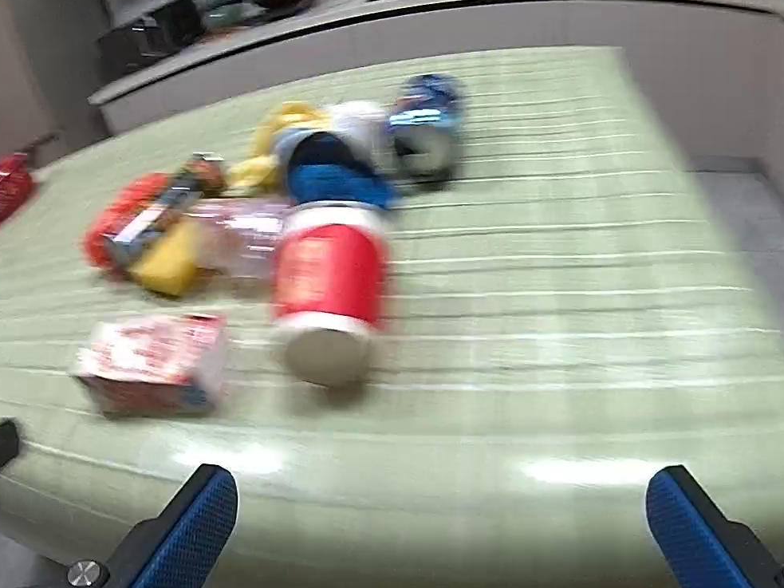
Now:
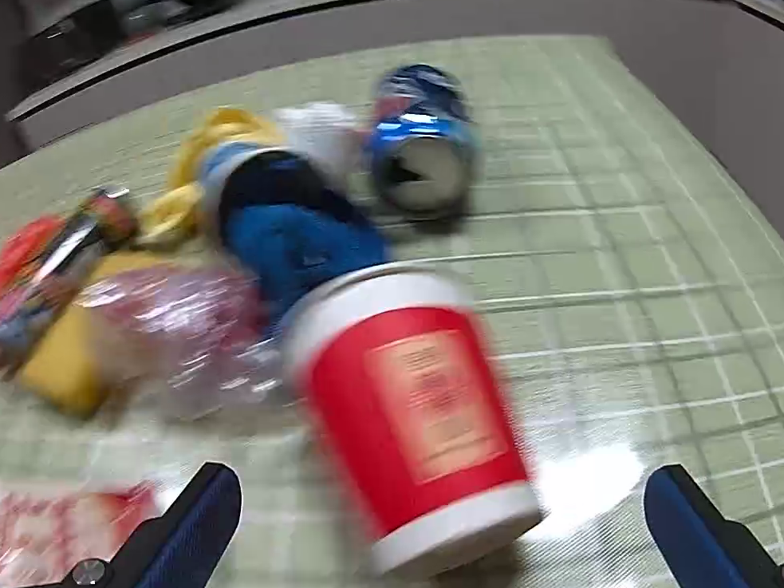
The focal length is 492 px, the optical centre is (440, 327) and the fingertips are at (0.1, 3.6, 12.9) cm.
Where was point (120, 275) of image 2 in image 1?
[218, 202]
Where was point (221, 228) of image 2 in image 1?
[288, 180]
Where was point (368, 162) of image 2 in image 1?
[391, 143]
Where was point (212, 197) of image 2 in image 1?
[282, 164]
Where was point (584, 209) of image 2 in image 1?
[543, 176]
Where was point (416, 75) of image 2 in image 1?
[426, 82]
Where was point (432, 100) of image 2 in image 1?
[437, 99]
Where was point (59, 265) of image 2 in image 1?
[168, 202]
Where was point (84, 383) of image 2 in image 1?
[181, 275]
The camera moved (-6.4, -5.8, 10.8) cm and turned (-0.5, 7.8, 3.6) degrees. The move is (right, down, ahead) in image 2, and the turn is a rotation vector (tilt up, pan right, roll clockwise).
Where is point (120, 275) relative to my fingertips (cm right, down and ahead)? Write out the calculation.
Same point in image 1: (218, 202)
Lens distortion: too large to triangulate
Estimated depth ≈ 18.9 cm
Right of the camera ≈ -14.6 cm
Down from the camera ≈ -2.4 cm
Offset = (right, down, depth) − fingertips = (-14.6, -2.4, 18.9) − (0.1, 3.6, 12.9) = (-14.7, -6.0, 6.0) cm
If I closed now, would that point be between the fingertips? no
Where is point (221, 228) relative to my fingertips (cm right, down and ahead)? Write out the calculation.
Same point in image 1: (288, 180)
Lens distortion: too large to triangulate
Estimated depth ≈ 22.2 cm
Right of the camera ≈ -10.8 cm
Down from the camera ≈ -4.9 cm
Offset = (right, down, depth) − fingertips = (-10.8, -4.9, 22.2) − (0.1, 3.6, 12.9) = (-10.9, -8.5, 9.3) cm
If I closed now, would that point be between the fingertips? no
